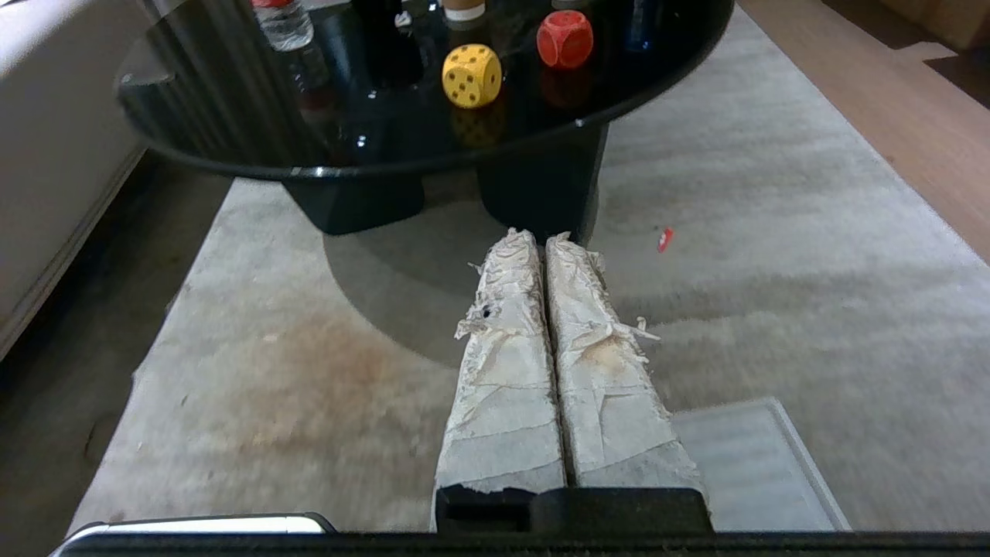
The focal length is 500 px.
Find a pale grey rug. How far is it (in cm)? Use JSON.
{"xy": [813, 295], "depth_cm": 86.0}
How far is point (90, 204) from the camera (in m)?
0.982
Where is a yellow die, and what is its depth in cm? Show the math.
Pixel: (472, 66)
Opposite edges: (471, 44), (471, 107)
Span in pixels = 107 - 44 = 63 px
True span ≈ 6.6 cm
Depth = focal length * true span / span in pixels = 500 * 6.6 / 63 = 52.4 cm
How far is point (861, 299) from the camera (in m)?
0.844
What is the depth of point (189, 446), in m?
0.809
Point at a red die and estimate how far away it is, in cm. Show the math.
Pixel: (565, 39)
Opposite edges: (537, 39), (592, 39)
Span in pixels = 592 - 537 = 55 px
True span ≈ 6.5 cm
Depth = focal length * true span / span in pixels = 500 * 6.5 / 55 = 59.1 cm
